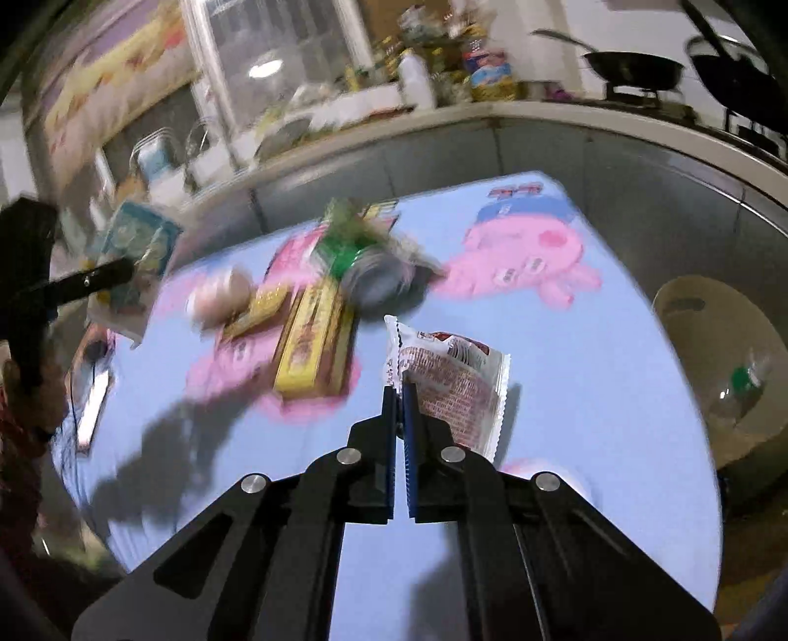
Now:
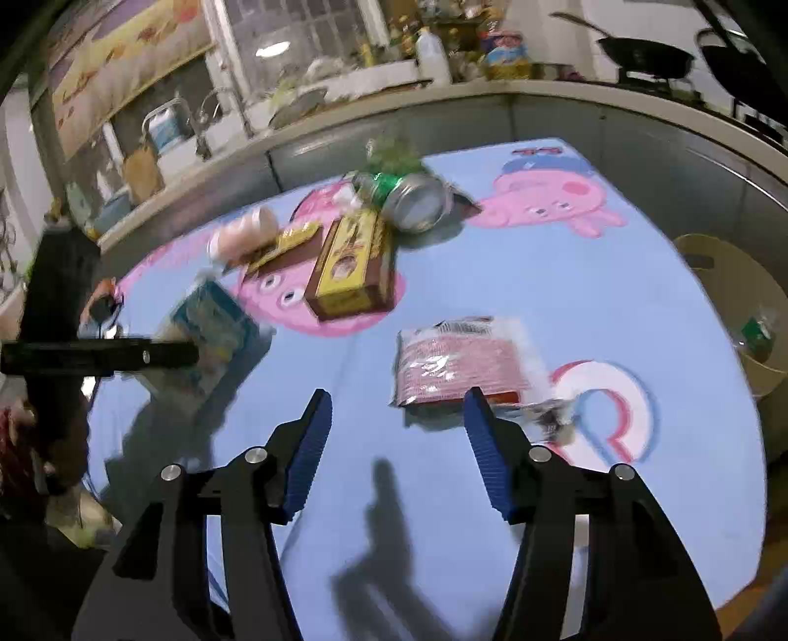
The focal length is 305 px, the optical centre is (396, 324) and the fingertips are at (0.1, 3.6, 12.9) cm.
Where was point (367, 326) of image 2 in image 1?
[322, 415]
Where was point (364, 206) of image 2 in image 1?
[325, 280]
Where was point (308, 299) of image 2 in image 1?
[271, 382]
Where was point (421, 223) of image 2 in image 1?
[381, 299]
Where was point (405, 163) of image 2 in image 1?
[363, 235]
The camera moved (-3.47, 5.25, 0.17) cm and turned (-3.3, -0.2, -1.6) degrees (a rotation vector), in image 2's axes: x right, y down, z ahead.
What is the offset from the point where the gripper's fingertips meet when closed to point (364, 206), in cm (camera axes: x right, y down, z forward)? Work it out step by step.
Same point in image 1: (325, 280)
Lens distortion: too large to triangulate
Depth by eye ≈ 29.6 cm
Right of the camera ≈ -3.3 cm
Down from the camera ≈ -12.0 cm
Offset = (right, down, depth) − fingertips = (-3.3, -12.0, 29.6) − (0.1, 3.6, 12.9) = (-3.4, -15.6, 16.7) cm
Between the fingers? no
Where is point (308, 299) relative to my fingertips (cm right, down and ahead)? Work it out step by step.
Same point in image 1: (271, 382)
Lens distortion: too large to triangulate
Depth by eye ≈ 22.1 cm
Right of the camera ≈ -6.6 cm
Down from the camera ≈ -1.8 cm
Offset = (right, down, depth) − fingertips = (-6.6, -1.8, 22.1) − (0.1, 3.6, 12.9) = (-6.7, -5.4, 9.2) cm
Between the fingers? no
